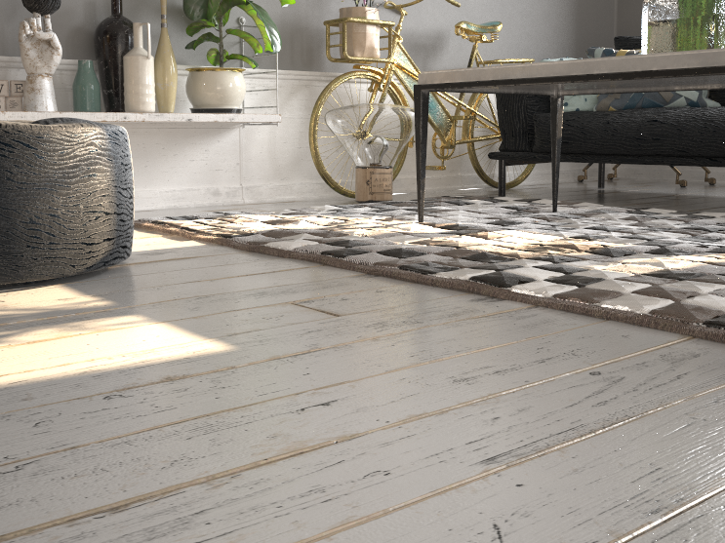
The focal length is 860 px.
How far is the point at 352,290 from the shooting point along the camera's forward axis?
5.73ft

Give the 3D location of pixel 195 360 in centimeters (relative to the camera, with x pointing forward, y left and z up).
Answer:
(123, 24, -12)

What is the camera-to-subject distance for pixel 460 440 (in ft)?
3.00

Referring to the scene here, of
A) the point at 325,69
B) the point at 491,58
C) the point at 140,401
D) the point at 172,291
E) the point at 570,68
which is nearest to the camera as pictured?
the point at 140,401

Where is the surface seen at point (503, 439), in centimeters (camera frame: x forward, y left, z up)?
(92, -15, -18)

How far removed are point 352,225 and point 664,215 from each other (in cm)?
115

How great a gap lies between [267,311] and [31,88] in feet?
6.25

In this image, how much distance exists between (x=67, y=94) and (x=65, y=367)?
2.35 meters

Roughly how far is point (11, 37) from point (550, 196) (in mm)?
2492

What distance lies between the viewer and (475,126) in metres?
4.75

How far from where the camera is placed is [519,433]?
0.94 meters

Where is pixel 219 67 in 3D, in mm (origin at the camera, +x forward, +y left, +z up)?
(3364, 568, 806)

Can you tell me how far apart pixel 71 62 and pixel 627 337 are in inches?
102

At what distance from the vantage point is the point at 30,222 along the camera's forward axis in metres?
1.73

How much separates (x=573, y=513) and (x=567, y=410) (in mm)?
275

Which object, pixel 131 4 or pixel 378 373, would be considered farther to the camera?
pixel 131 4

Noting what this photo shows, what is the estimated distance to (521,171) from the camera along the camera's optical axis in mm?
4755

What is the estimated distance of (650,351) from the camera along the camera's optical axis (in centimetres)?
128

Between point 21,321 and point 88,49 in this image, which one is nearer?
point 21,321

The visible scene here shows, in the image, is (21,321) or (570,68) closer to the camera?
(21,321)

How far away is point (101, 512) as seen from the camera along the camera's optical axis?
748 millimetres

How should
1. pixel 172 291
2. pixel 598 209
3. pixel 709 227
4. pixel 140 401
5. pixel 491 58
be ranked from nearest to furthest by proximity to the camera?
pixel 140 401 < pixel 172 291 < pixel 709 227 < pixel 598 209 < pixel 491 58

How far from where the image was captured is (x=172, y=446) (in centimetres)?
90
